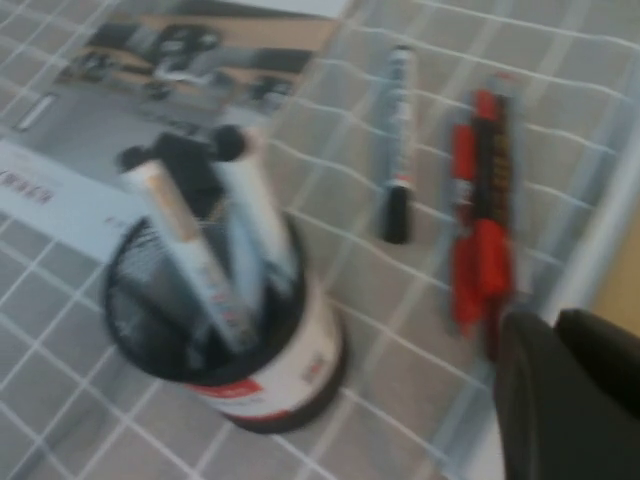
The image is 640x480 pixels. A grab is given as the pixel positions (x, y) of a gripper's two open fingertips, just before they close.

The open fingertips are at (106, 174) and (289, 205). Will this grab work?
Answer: Yes

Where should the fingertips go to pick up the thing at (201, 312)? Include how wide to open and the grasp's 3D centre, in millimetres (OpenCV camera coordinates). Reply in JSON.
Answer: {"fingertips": [[106, 206], [295, 199]], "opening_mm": 84, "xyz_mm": [-47, -18, 245]}

